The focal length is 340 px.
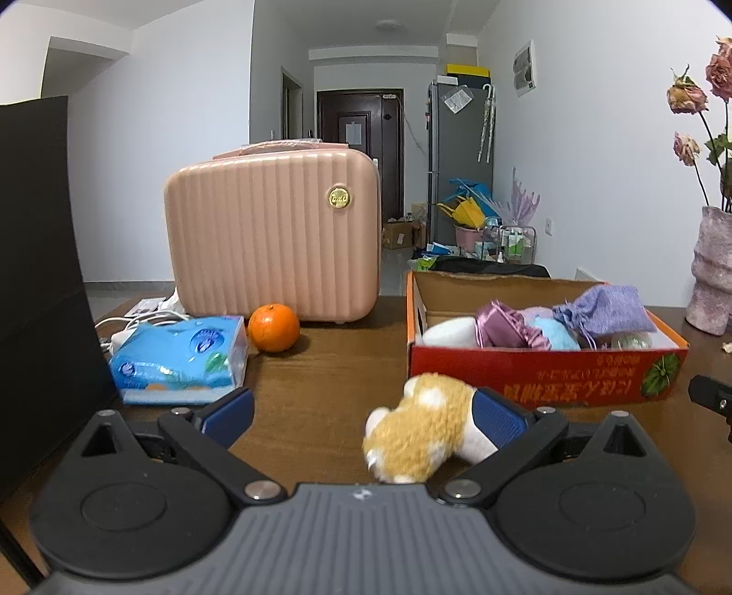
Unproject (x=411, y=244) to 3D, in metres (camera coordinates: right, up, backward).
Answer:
(0.585, 0.773, -4.192)

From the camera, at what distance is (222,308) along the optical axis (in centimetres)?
46.7

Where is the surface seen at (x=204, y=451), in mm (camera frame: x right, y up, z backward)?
(-39, -35, -71)

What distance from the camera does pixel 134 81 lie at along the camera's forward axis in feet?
6.850

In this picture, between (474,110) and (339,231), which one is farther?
(474,110)

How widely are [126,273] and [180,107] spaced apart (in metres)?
1.701

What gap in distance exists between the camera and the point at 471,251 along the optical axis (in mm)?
2548

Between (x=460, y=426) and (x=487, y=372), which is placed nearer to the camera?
(x=460, y=426)

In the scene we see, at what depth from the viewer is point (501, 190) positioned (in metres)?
2.524

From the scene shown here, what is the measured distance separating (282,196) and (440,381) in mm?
293

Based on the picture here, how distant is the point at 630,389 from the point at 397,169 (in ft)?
15.064

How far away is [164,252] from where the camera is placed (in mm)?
2721

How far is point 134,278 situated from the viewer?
2.846m

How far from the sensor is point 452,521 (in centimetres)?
5.0

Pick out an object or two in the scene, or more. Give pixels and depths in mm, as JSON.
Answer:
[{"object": "table", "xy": [330, 366], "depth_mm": 385}, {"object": "plush toy", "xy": [423, 433], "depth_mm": 215}]

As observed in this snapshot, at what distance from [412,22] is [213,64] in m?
2.160

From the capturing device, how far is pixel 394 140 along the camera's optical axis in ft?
14.003

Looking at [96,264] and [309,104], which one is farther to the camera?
[309,104]
